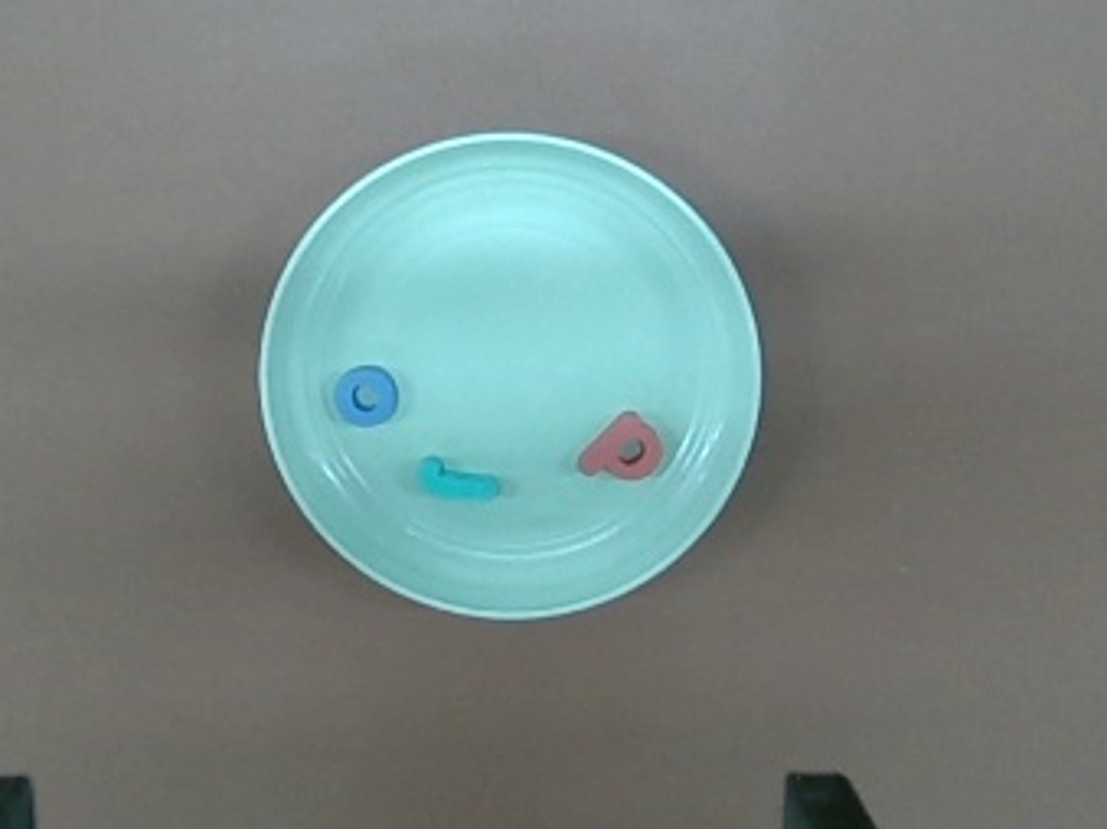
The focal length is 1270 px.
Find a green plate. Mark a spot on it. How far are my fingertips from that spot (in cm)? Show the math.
Where the fingertips would meet: at (413, 802), depth ≈ 16.4 cm
Green plate: at (537, 295), depth ≈ 51.4 cm
Ahead = object depth - fingertip depth = 51.4 - 16.4 = 35.0 cm
Right of the fingertips ≈ 2.8 cm
Down from the fingertips ≈ -7.4 cm
Distance = sqrt(ahead^2 + right^2 + down^2) = sqrt(35.0^2 + 2.8^2 + (-7.4)^2) = 35.9 cm
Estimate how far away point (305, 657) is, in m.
0.553
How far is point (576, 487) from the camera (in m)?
0.530
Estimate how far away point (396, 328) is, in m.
0.517
